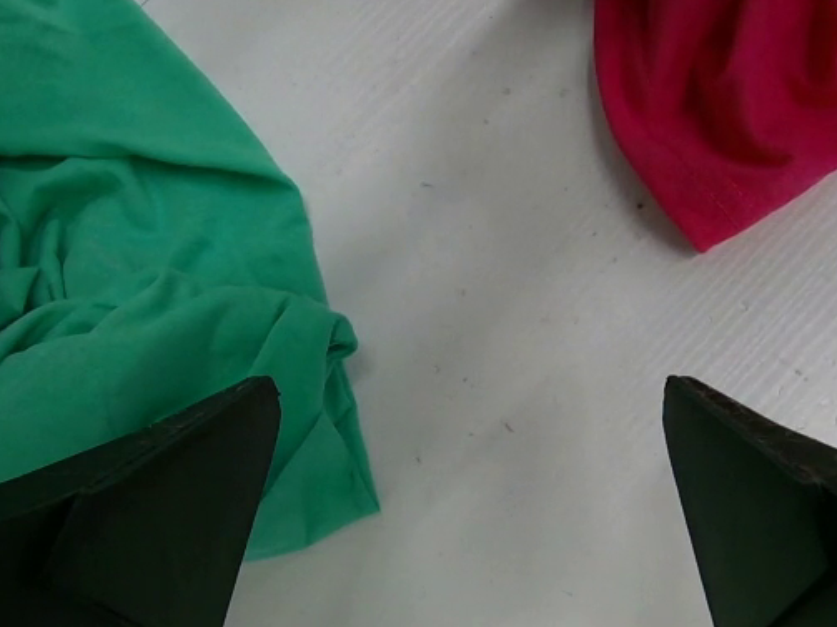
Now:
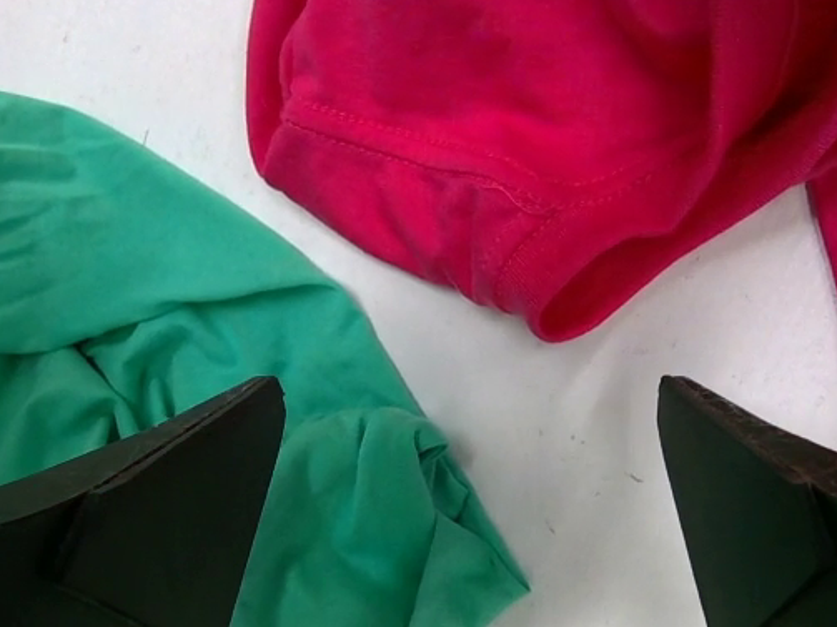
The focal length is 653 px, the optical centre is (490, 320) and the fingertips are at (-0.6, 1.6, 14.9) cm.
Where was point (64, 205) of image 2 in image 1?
[33, 26]
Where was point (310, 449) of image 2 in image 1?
[226, 308]
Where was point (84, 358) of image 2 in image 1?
out of view
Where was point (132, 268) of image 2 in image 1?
[80, 107]
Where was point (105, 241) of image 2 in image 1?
[59, 76]
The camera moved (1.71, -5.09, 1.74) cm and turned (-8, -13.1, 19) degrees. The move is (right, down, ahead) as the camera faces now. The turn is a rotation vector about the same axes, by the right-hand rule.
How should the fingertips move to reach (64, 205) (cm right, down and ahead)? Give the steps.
Same point in image 1: (33, 26)
Lens distortion: small
Corrected for the turn = (33, 26) rotated by (8, 13.1, -19) degrees = (133, 93)
Disparity in y = 93 − 205 = -112 px
Pixels from centre = 93 − 320 = -227 px
Depth = (focal length × move down − pixels from centre × move ahead) ÷ disparity = (653 × (-5.09) − (-227) × 1.74) ÷ (-112) = (-3323.77 − (-394.98)) ÷ (-112) = -2928.79 ÷ (-112) = 26.1 cm
Right of the camera ≈ -17.3 cm
Down from the camera ≈ -4.7 cm
From the fingertips = (right, down, depth) − fingertips = (-17.3, -4.7, 26.1) − (-0.6, 1.6, 14.9) = (-16.7, -6.3, 11.2) cm
Is that point where the fingertips would close? no
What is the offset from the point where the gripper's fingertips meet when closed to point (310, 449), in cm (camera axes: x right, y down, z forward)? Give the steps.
Same point in image 1: (226, 308)
Lens distortion: small
Corrected for the turn = (226, 308) rotated by (8, 13.1, -19) degrees = (380, 279)
Disparity in y = 279 − 449 = -170 px
Pixels from centre = 279 − 320 = -41 px
Depth = (focal length × move down − pixels from centre × move ahead) ÷ disparity = (653 × (-5.09) − (-41) × 1.74) ÷ (-170) = (-3323.77 − (-71.34)) ÷ (-170) = -3252.43 ÷ (-170) = 19.1 cm
Right of the camera = (x − centre x) × depth ÷ focal length = (310 − 490) × 19.1 ÷ 653 = -5.3 cm
Down from the camera = (y − centre y) × depth ÷ focal length = (449 − 320) × 19.1 ÷ 653 = 3.8 cm
From the fingertips = (right, down, depth) − fingertips = (-5.3, 3.8, 19.1) − (-0.6, 1.6, 14.9) = (-4.7, 2.2, 4.2) cm
Is that point where the fingertips would close? no
